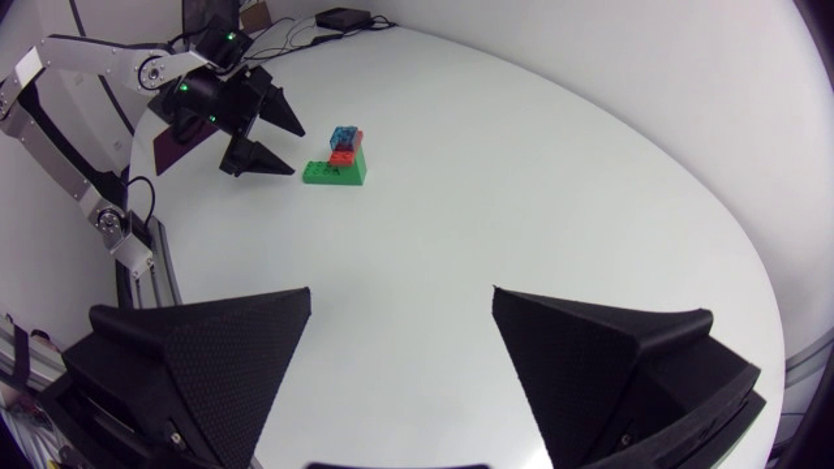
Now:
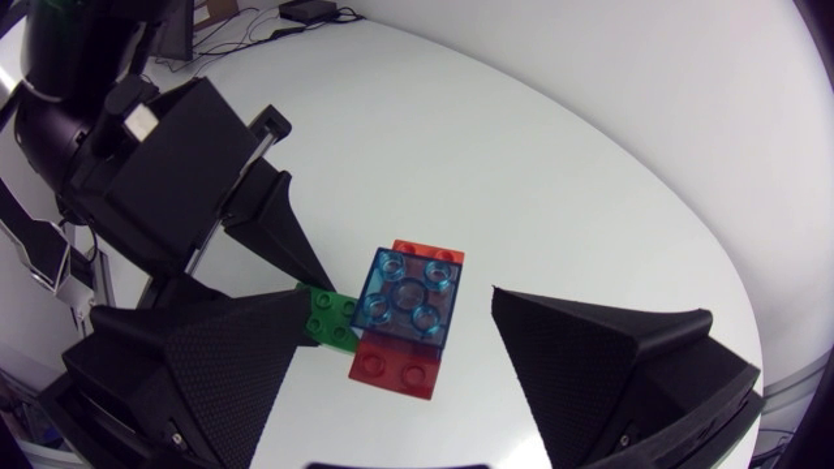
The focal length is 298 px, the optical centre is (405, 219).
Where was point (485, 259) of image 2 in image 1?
[513, 215]
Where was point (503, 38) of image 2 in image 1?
[523, 38]
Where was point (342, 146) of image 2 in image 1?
[388, 130]
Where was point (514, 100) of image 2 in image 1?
[535, 92]
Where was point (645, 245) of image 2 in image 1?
[657, 211]
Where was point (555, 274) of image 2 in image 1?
[575, 228]
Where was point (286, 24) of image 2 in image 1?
[323, 31]
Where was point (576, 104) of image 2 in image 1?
[591, 94]
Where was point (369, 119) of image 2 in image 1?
[410, 108]
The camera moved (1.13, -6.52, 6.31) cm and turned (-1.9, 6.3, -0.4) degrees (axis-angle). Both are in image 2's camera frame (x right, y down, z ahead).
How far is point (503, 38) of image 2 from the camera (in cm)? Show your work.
Same point in image 1: (523, 38)
Lens distortion: too large to triangulate
Depth ≈ 56.0 cm
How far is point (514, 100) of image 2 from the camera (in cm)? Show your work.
Same point in image 1: (535, 92)
Lens distortion: too large to triangulate
Depth ≈ 53.5 cm
